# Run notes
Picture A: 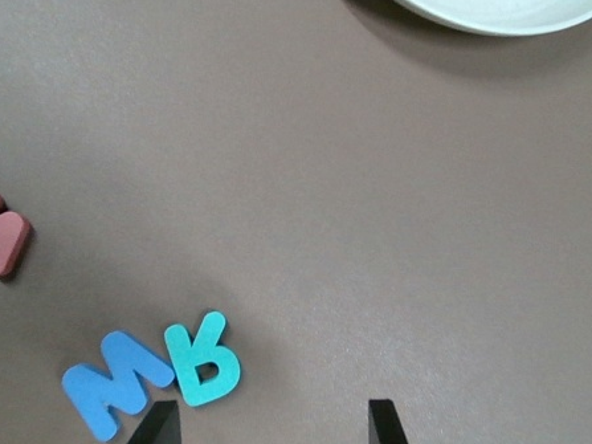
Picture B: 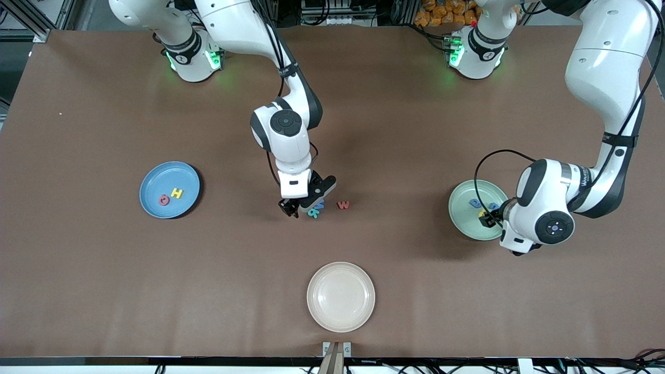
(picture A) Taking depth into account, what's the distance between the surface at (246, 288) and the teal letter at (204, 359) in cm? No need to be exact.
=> roughly 3cm
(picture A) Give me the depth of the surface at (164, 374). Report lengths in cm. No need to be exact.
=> roughly 21cm
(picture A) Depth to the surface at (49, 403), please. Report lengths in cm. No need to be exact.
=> roughly 21cm
